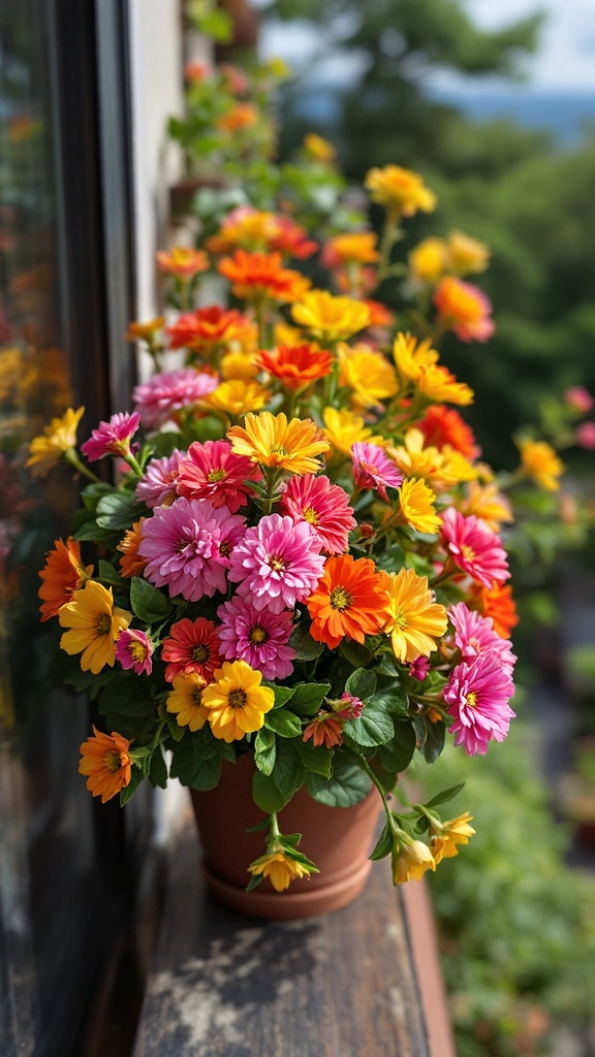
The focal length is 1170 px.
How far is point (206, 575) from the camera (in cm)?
86.2
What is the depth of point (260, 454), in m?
0.851
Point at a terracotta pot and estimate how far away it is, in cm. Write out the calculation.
Pixel: (317, 842)
Edge pixels: (199, 828), (371, 866)
Apparent size = sqrt((371 - 199)^2 + (866 - 828)^2) = 176 px
Actual size ≈ 15.6 cm
Distance = focal length * actual size / apparent size = 1170 * 15.6 / 176 = 103.7 cm
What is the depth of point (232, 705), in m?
0.832
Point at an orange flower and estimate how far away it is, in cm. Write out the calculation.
Pixel: (262, 277)
Edge pixels: (218, 264), (307, 289)
Apparent size = sqrt((307 - 218)^2 + (289 - 264)^2) = 92 px
Actual size ≈ 9.0 cm
Distance = focal length * actual size / apparent size = 1170 * 9.0 / 92 = 114.5 cm
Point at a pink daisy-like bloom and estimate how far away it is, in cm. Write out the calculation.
Pixel: (189, 547)
Edge pixels: (158, 586), (222, 508)
Apparent size = sqrt((222 - 158)^2 + (586 - 508)^2) = 101 px
Actual size ≈ 7.6 cm
Distance = focal length * actual size / apparent size = 1170 * 7.6 / 101 = 88.0 cm
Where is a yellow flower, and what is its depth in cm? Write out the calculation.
Pixel: (280, 442)
Edge pixels: (227, 431), (327, 450)
Apparent size = sqrt((327 - 227)^2 + (450 - 431)^2) = 102 px
Actual size ≈ 7.5 cm
Distance = focal length * actual size / apparent size = 1170 * 7.5 / 102 = 86.0 cm
